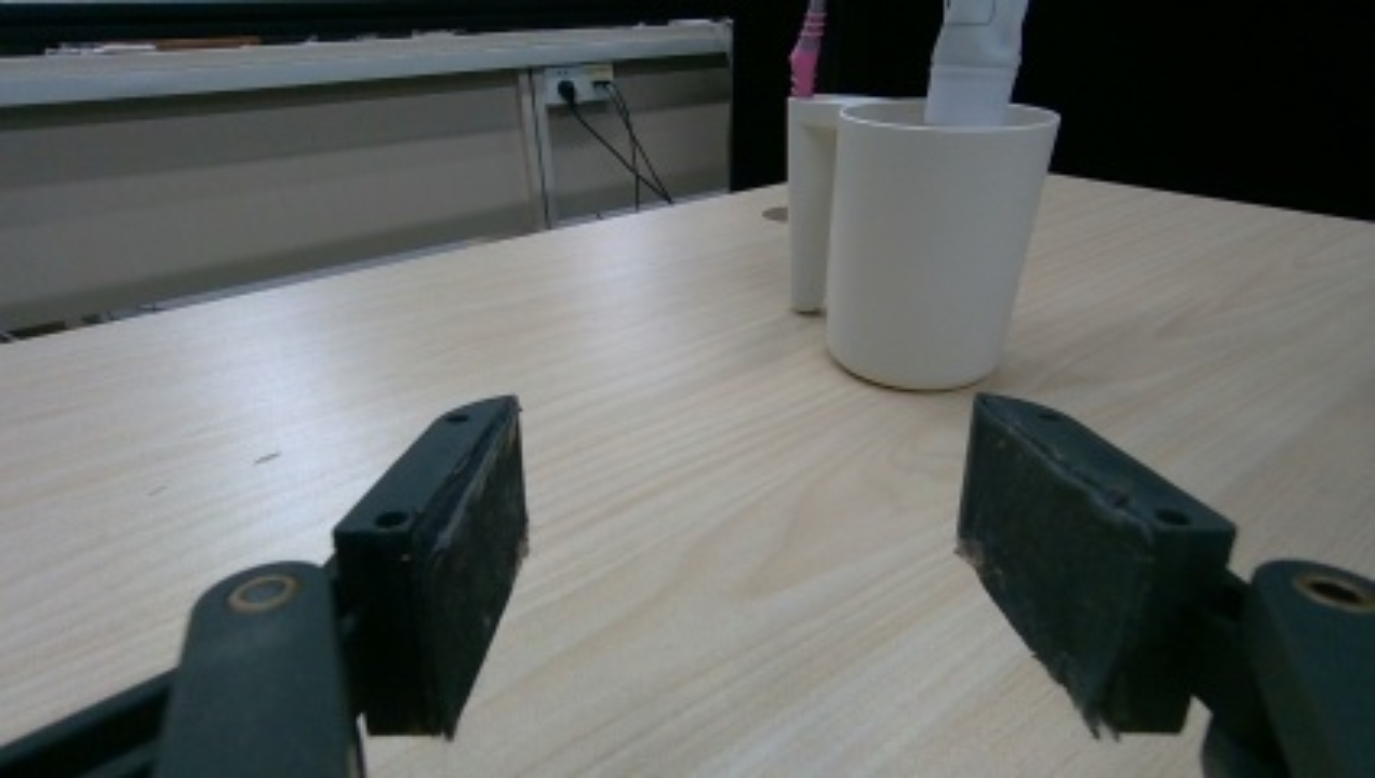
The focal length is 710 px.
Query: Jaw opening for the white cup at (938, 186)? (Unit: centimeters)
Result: 6.8 centimeters.
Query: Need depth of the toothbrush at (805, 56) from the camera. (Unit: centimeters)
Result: 29.3 centimeters.
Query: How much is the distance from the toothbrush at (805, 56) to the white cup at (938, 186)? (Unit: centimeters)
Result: 10.1 centimeters.
